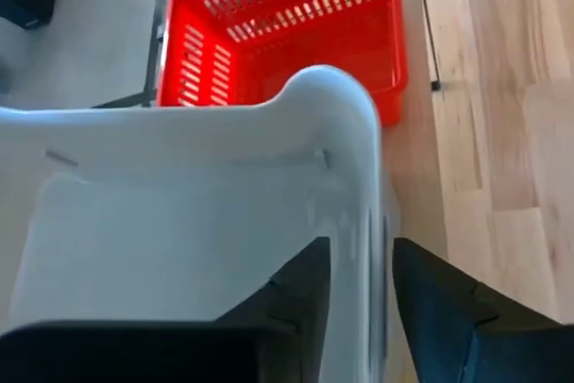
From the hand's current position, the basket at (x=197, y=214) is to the left.
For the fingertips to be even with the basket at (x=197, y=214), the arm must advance 63mm.
